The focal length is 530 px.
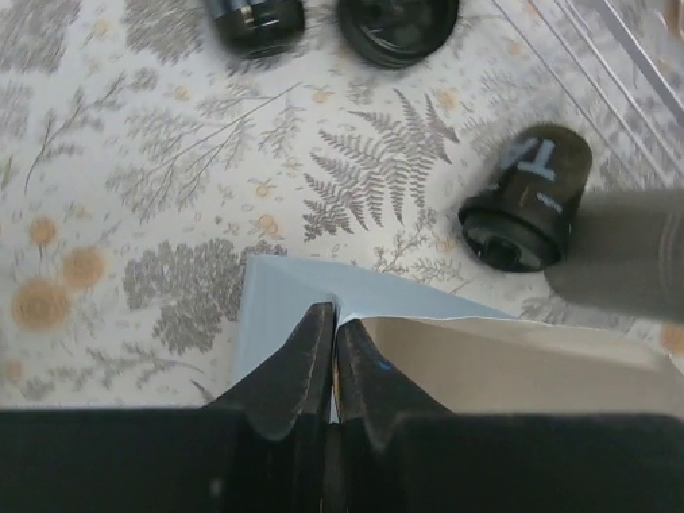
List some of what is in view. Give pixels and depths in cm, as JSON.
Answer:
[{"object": "loose black lid", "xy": [398, 3], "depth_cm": 40.2}]

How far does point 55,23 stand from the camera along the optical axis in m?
0.381

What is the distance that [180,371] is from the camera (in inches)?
16.26

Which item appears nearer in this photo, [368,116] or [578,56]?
[368,116]

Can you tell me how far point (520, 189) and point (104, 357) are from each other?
0.335m

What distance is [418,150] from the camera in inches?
17.49

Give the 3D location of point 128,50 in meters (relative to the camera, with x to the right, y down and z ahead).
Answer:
(-0.160, -0.154, 0.392)

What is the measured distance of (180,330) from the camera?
0.411 m

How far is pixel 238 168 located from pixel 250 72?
0.075 metres

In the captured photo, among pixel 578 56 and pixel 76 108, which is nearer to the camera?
pixel 76 108

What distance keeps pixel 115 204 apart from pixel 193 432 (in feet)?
1.317

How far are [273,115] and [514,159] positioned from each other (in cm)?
19.1

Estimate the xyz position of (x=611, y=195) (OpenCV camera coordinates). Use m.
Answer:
(0.217, -0.049, 0.424)

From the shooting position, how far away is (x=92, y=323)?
0.397 metres

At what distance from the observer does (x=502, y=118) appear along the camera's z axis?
0.458 metres

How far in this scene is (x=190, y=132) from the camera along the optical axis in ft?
1.329

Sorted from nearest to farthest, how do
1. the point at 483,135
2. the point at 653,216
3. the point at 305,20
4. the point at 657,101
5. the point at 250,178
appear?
the point at 653,216, the point at 305,20, the point at 250,178, the point at 483,135, the point at 657,101

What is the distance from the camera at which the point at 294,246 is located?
1.400ft
